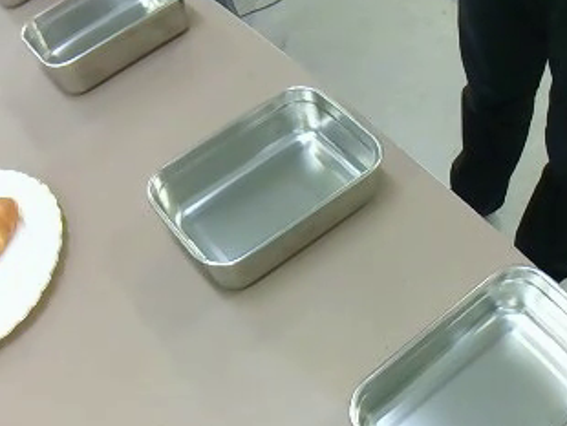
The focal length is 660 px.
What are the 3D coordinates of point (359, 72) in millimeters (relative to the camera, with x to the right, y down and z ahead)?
(236, -446, 2041)

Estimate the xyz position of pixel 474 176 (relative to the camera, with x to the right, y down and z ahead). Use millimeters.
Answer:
(429, -89, 1451)

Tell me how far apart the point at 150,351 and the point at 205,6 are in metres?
0.457

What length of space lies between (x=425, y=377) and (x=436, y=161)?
1.381m

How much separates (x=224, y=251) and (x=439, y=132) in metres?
1.392

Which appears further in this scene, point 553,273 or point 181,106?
point 553,273

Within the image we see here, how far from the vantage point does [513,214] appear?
1.637 metres

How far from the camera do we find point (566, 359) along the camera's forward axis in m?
0.472

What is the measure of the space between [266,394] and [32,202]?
12.34 inches

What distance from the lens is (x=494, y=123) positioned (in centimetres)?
128.3

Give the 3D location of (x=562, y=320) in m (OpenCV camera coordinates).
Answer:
(0.206, 0.075, 0.452)

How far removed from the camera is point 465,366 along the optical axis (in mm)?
486

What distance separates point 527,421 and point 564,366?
5.3cm

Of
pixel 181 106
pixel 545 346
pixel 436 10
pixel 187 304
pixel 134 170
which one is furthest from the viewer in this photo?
pixel 436 10

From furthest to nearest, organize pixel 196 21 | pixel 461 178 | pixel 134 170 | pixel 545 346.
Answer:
pixel 461 178 → pixel 196 21 → pixel 134 170 → pixel 545 346

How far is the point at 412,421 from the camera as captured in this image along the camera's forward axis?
0.468m

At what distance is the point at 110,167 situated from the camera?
2.164 feet

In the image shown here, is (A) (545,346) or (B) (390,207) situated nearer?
(A) (545,346)

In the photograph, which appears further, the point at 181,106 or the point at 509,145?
the point at 509,145

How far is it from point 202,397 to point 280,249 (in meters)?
0.135

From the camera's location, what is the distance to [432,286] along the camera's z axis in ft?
1.746

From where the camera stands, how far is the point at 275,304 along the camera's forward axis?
0.543 metres

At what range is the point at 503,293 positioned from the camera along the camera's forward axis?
0.474 meters
